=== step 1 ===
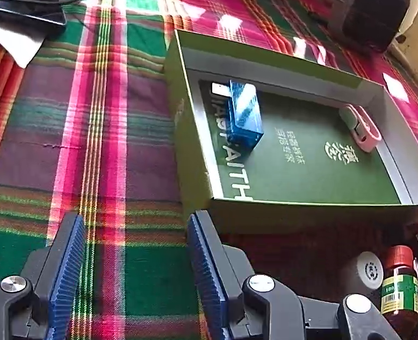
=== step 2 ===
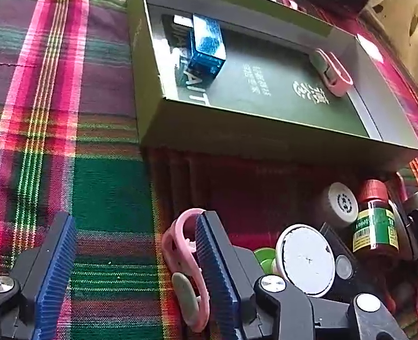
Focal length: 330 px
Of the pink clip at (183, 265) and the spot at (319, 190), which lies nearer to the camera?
pink clip at (183, 265)
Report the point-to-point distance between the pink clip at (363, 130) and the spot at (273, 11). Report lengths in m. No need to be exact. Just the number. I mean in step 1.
0.24
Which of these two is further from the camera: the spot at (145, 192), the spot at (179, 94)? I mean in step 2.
spot at (179, 94)
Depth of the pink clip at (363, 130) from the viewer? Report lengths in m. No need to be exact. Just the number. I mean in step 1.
0.29
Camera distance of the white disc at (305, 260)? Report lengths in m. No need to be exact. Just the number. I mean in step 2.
0.13
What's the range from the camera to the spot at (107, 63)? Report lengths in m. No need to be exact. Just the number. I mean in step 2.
0.19
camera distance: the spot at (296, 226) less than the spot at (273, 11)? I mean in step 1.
Yes.
